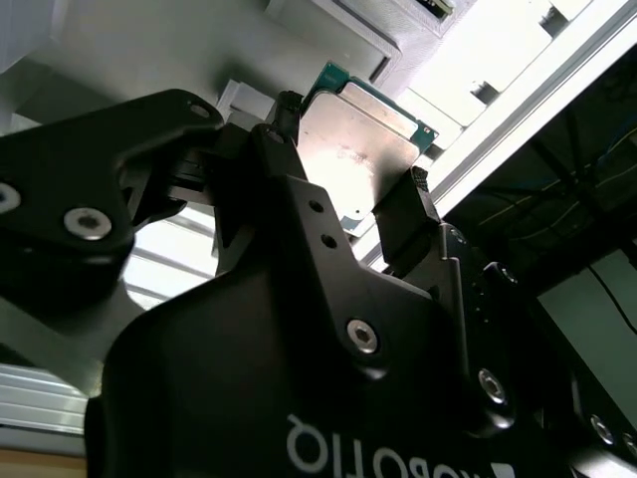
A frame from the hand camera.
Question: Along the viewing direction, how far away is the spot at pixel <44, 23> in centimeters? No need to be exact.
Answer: 16 cm

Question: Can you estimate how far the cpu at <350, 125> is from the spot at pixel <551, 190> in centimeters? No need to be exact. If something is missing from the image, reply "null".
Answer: 141 cm

